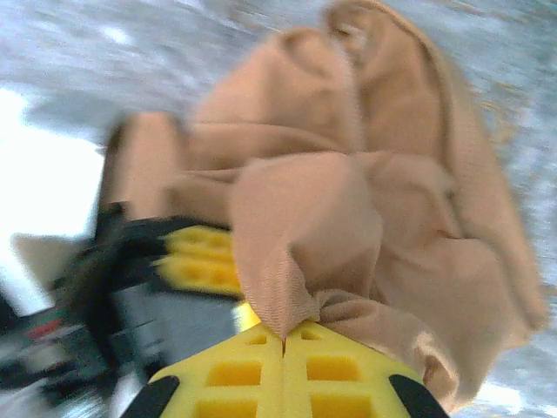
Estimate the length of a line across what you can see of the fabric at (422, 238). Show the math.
True size ≈ 22.1 cm
Opposite edges: (219, 83), (540, 328)
Size in pixels = √((540 - 219)² + (328 - 83)²) = 404 px
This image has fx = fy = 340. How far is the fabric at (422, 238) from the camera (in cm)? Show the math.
Distance from the camera = focal length × true size / size in pixels = 340 × 22.1 / 404 = 18.6 cm
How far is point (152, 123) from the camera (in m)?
0.255
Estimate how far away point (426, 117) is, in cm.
17.1
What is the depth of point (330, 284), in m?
0.113
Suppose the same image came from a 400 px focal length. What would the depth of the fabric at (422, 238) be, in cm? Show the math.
Distance from the camera = focal length × true size / size in pixels = 400 × 22.1 / 404 = 21.9 cm
